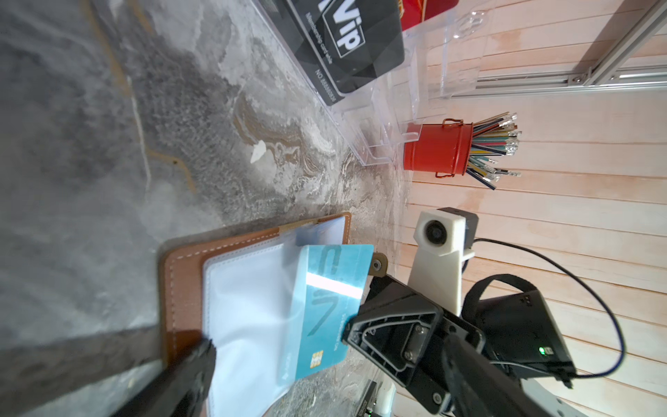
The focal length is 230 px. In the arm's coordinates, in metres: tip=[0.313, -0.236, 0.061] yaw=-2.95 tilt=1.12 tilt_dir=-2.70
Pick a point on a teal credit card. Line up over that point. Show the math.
Teal credit card: at (332, 265)
Where the gripper would land: (243, 318)
Error right in the image: about 0.043 m
Error up in the image: about 0.013 m
Image right, in the arm's axes = (cos(yaw), sin(yaw)) = (cos(-2.95), sin(-2.95)) = (-0.982, -0.190)
Image up, in the arm's axes = (-sin(yaw), cos(yaw)) = (0.190, -0.982)
Move = error right * image right + error up * image up = 0.043 * (-0.982, -0.190) + 0.013 * (0.190, -0.982) = (-0.040, -0.021) m
Target = tip + move = (0.313, -0.236) + (-0.040, -0.021) = (0.273, -0.257) m
Distance to move = sqrt((-0.040)^2 + (-0.021)^2) = 0.045 m
Lined up to begin with (within 0.02 m)? 0.045 >= 0.02, so no
